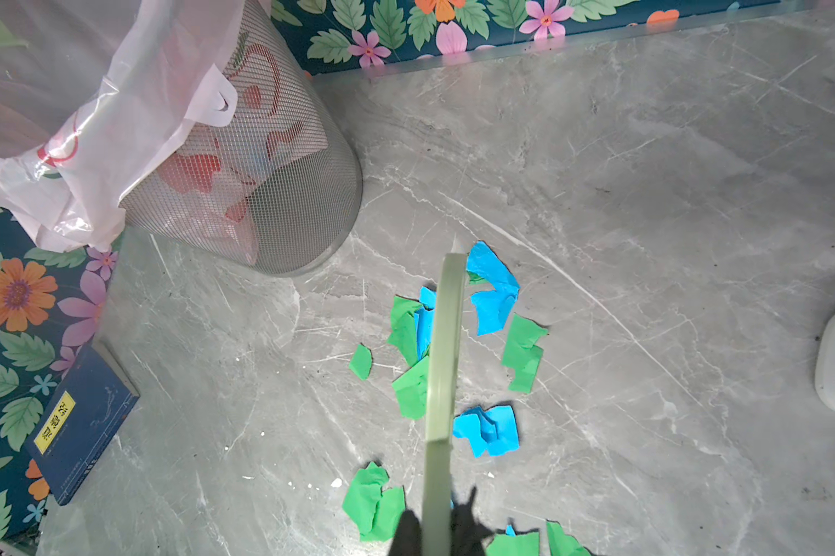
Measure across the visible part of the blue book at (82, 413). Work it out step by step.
Actual size ≈ 19.3 cm
Opposite edges: (42, 474), (117, 362)
Apparent size = √((117 - 42)² + (474 - 362)²) = 135 px
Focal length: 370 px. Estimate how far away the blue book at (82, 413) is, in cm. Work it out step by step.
Distance from the camera = focal length · actual size / apparent size = 370 · 19.3 / 135 = 52.9 cm
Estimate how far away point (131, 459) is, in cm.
52.4
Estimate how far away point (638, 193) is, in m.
0.386
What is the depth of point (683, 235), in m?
0.365
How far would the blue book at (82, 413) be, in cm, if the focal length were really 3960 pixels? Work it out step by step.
Distance from the camera = focal length · actual size / apparent size = 3960 · 19.3 / 135 = 566.1 cm
